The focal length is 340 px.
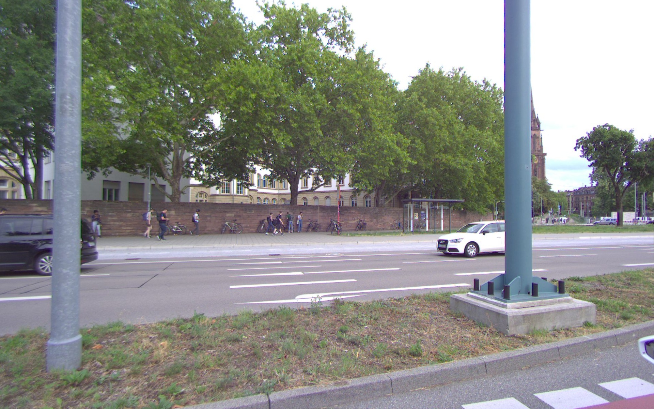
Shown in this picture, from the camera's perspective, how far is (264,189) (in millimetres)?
68788

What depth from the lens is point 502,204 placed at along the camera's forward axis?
459cm

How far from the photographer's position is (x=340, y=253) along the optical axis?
1412 centimetres

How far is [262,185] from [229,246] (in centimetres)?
5263

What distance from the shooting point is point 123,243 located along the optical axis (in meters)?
16.4

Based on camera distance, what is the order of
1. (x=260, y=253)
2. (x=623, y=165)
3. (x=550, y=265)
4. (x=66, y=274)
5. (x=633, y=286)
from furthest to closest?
(x=623, y=165) → (x=260, y=253) → (x=550, y=265) → (x=66, y=274) → (x=633, y=286)

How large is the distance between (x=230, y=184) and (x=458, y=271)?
4878 centimetres

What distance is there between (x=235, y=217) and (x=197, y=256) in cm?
1195

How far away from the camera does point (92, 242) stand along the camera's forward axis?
9.54 metres

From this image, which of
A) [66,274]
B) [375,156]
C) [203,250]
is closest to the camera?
[66,274]

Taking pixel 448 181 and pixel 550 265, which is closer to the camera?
pixel 550 265

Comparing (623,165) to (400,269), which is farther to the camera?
(623,165)

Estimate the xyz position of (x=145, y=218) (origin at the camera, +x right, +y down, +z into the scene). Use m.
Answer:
(-11.21, 0.68, 20.46)

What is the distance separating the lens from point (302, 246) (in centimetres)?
1743

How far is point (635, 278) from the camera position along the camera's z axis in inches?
278

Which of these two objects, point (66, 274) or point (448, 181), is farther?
point (448, 181)

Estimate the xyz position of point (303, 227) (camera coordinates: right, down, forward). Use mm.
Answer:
(-2225, 1706, 28460)

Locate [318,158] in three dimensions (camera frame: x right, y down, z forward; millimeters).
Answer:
(-814, -3375, 24259)

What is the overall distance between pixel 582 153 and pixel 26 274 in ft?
158

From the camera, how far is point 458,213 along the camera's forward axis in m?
46.4

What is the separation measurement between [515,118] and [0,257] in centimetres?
1227

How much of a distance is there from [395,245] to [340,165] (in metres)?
8.30

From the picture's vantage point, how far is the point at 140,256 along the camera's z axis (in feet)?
45.4
